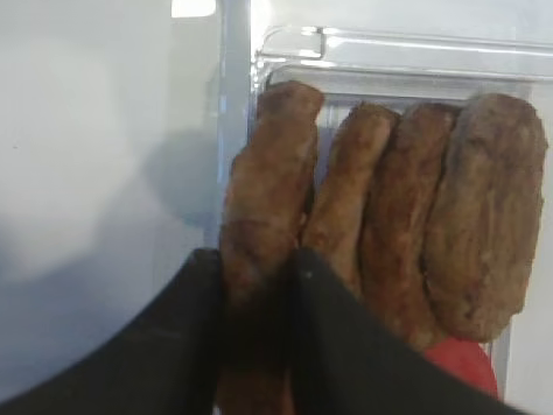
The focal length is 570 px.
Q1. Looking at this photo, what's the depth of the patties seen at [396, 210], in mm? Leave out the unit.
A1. 167

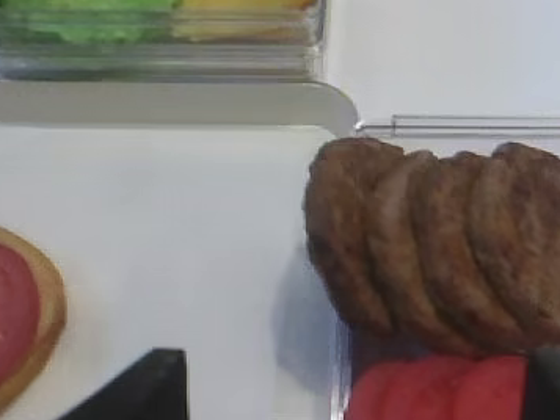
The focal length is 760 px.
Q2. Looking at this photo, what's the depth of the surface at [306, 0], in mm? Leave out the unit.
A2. 392

